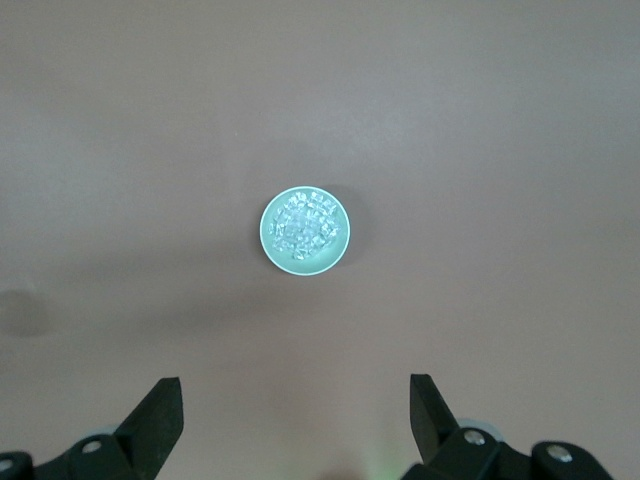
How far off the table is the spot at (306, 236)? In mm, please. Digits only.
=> 17
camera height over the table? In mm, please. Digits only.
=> 627
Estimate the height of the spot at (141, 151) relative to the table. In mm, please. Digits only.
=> 0
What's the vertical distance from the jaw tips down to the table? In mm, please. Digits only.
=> 476
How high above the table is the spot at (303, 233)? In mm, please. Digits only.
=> 17
